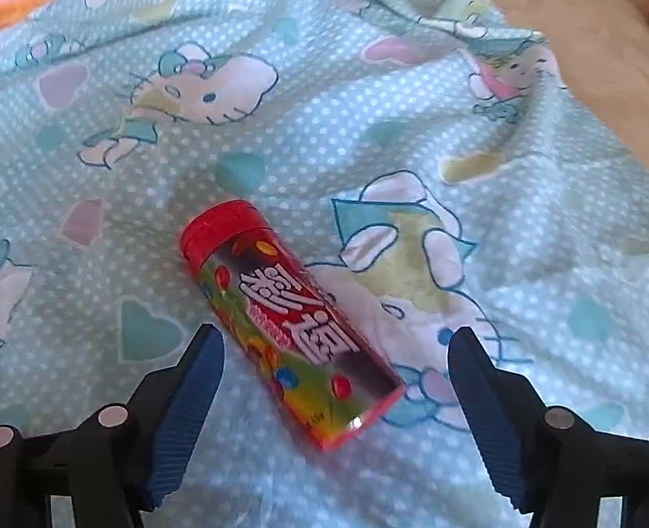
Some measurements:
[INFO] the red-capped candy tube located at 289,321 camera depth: 0.13 m
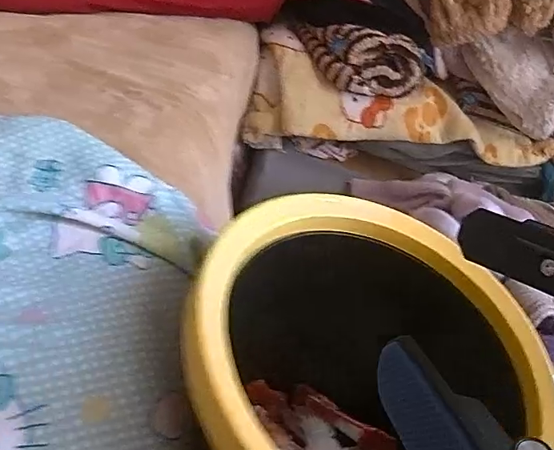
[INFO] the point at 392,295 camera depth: 0.41 m
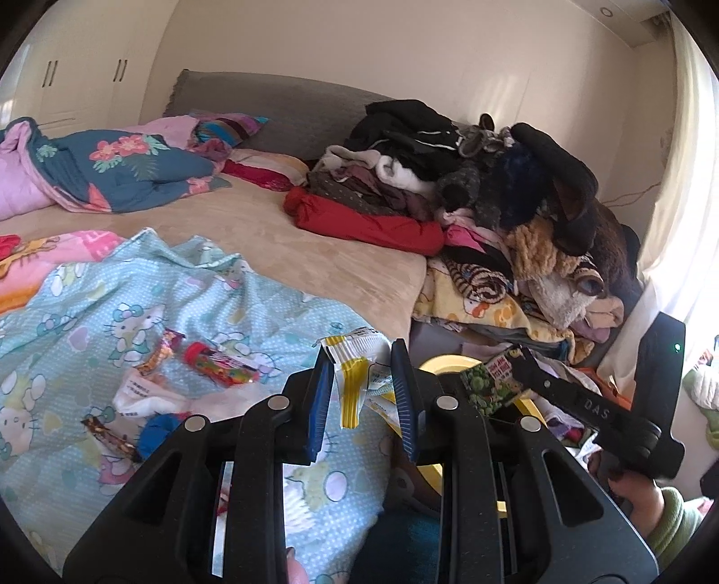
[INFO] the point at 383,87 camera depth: 1.37 m
